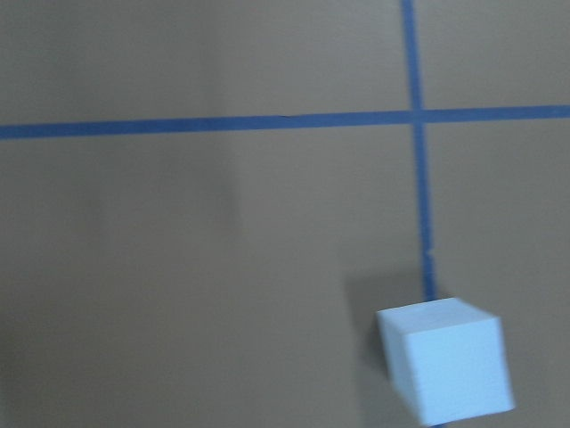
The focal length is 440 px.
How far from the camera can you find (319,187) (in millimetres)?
334

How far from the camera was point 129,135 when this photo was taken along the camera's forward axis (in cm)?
32.0

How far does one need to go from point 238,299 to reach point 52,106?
0.197 m

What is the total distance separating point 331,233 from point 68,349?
214 millimetres

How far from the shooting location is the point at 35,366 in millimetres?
319

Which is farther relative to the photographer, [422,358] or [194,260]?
[194,260]

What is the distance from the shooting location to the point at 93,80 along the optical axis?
0.318 m

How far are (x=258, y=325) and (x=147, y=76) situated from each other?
0.666ft

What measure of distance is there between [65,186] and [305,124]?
7.17 inches

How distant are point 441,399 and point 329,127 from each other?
20.5 centimetres

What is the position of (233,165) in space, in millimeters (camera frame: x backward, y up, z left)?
(-328, 36, 68)

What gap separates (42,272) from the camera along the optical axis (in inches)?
12.56

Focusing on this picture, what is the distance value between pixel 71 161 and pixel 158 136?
6.6 centimetres

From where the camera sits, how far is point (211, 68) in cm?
32.4

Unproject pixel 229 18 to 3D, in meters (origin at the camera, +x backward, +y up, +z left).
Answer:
(-0.323, 0.145, 0.070)

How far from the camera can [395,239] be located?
338 mm

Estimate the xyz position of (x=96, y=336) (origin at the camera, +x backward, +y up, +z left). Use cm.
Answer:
(-32.1, -9.1, 16.8)

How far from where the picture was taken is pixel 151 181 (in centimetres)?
32.2

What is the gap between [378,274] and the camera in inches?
13.32

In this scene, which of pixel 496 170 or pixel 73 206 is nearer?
pixel 73 206
